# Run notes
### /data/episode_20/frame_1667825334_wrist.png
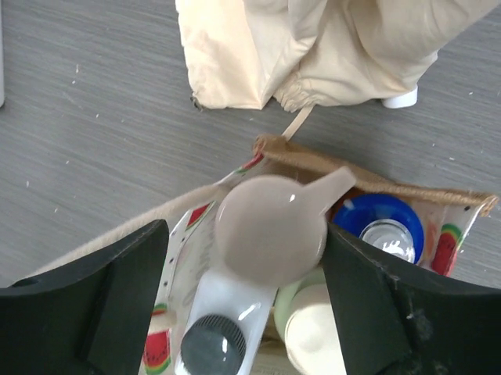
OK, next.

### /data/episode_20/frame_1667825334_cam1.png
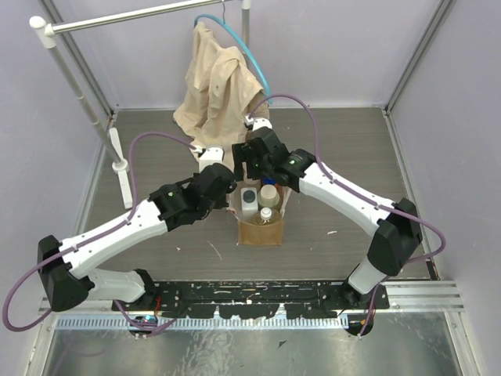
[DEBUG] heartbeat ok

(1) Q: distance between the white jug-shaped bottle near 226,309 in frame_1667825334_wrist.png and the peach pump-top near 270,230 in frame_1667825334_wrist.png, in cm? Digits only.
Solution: 8
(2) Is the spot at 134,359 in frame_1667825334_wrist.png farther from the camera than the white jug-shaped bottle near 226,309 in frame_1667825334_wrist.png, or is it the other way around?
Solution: white jug-shaped bottle near 226,309 in frame_1667825334_wrist.png
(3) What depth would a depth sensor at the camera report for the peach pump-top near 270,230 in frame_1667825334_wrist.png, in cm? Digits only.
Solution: 13
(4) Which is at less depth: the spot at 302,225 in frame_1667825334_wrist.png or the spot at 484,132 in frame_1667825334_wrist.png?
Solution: spot at 302,225 in frame_1667825334_wrist.png
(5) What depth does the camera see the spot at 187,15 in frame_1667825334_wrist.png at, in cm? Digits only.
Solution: 34
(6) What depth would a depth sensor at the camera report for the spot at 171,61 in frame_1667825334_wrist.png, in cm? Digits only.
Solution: 36
